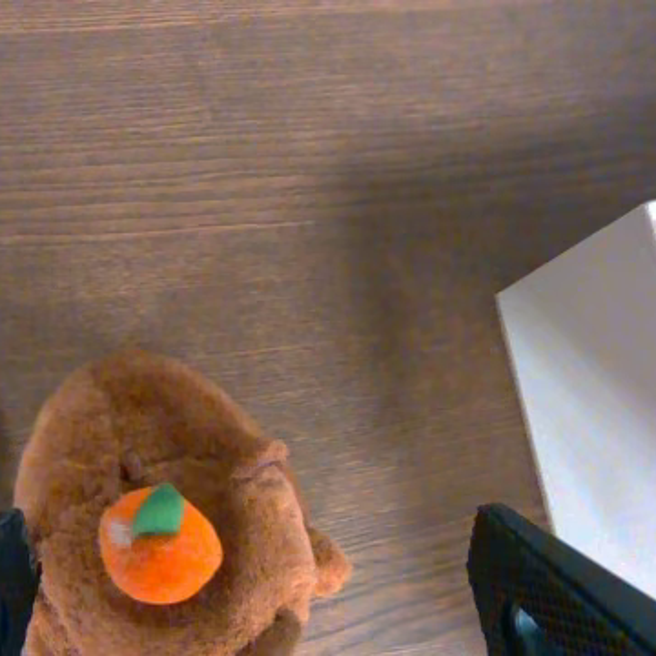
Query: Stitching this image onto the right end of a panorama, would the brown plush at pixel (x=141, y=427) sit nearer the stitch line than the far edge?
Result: Yes.
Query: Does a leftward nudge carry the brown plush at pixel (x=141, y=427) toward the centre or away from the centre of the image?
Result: Away from the centre.
